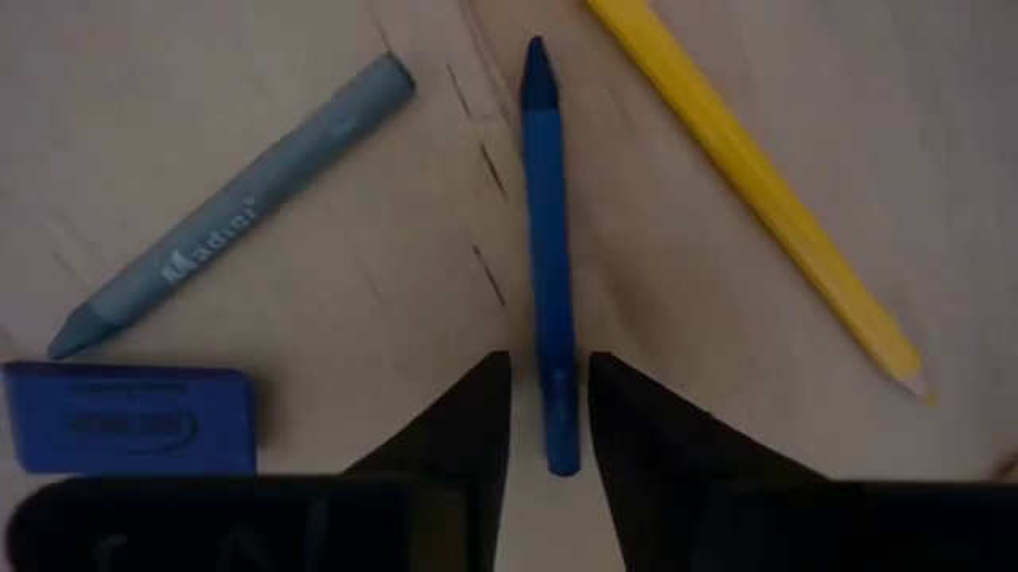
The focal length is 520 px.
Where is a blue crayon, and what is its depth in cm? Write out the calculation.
Position in the image: (547, 239)
Opposite edges: (535, 37), (562, 476)
Apparent size = sqrt((562 - 535)^2 + (476 - 37)^2) = 440 px
Real size: about 8.8 cm
Depth = focal length * real size / apparent size = 520 * 8.8 / 440 = 10.4 cm
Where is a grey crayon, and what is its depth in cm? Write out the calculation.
Position in the image: (231, 207)
Opposite edges: (50, 358), (405, 69)
Apparent size = sqrt((405 - 50)^2 + (358 - 69)^2) = 458 px
Real size: about 9.0 cm
Depth = focal length * real size / apparent size = 520 * 9.0 / 458 = 10.2 cm
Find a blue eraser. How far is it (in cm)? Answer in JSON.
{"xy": [129, 417], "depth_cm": 10.0}
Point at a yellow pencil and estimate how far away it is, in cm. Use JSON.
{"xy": [748, 181], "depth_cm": 10.2}
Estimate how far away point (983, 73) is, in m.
0.107
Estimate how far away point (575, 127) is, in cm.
10.3
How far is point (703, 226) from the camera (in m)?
0.109
